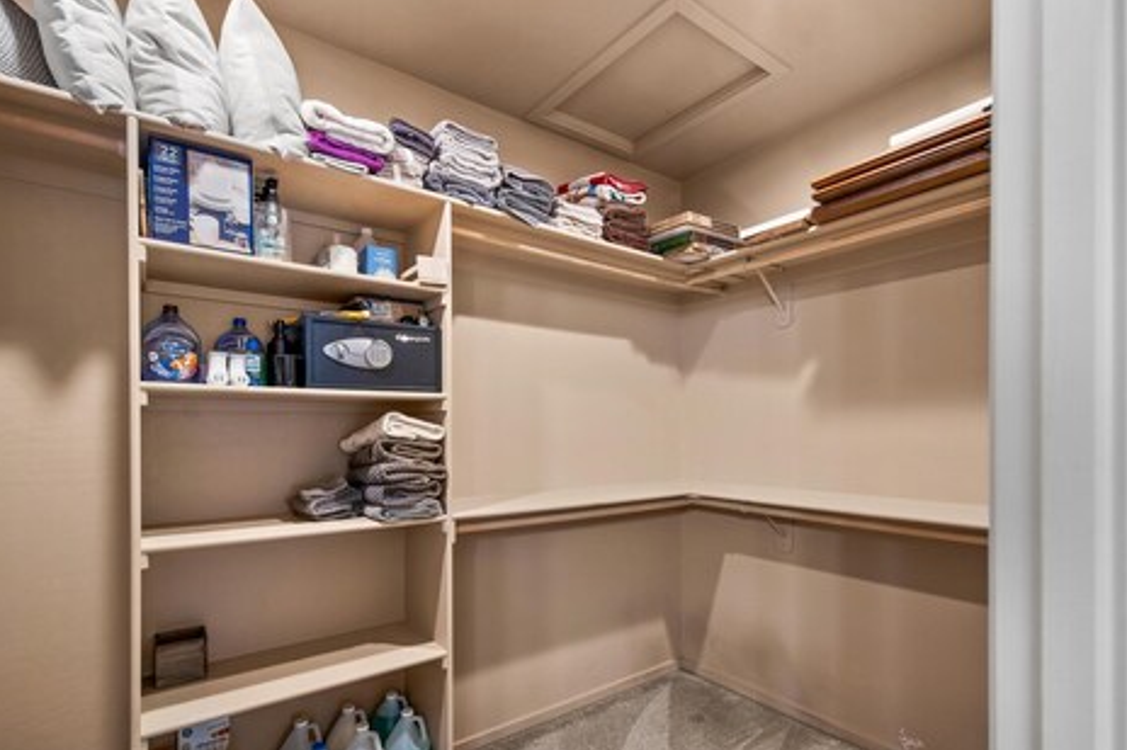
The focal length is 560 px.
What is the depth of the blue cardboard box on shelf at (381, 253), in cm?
164.9
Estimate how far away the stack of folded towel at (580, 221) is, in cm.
207.6
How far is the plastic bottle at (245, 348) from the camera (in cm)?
150.6
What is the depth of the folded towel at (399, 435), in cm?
161.9
